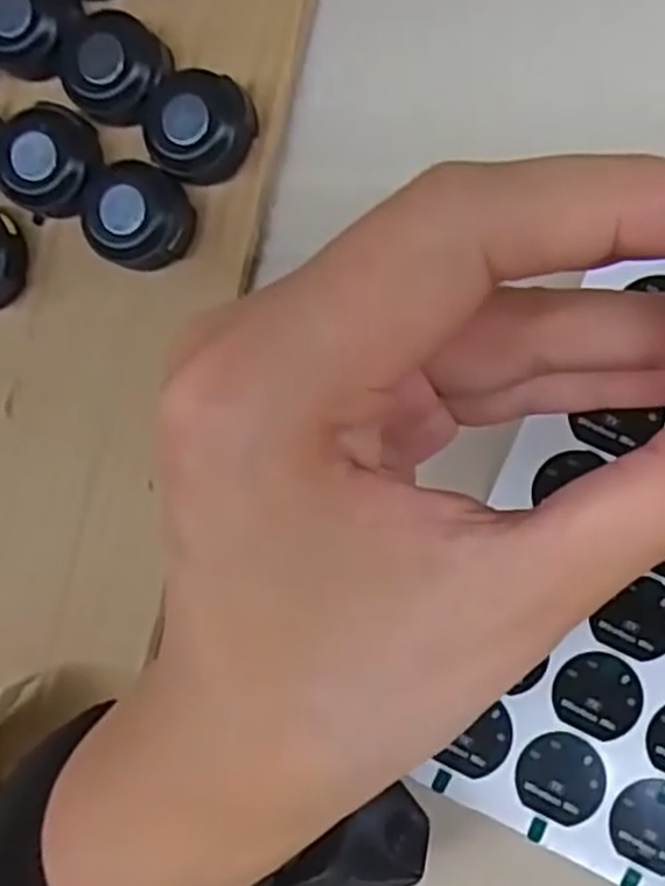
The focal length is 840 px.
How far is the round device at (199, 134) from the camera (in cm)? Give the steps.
Opposite edges: (199, 69), (200, 185)
Real size: about 3.3 cm
Size in pixels = sqrt((200 - 199)^2 + (185 - 69)^2) = 116 px
Depth = focal length * real size / size in pixels = 840 * 3.3 / 116 = 23.9 cm
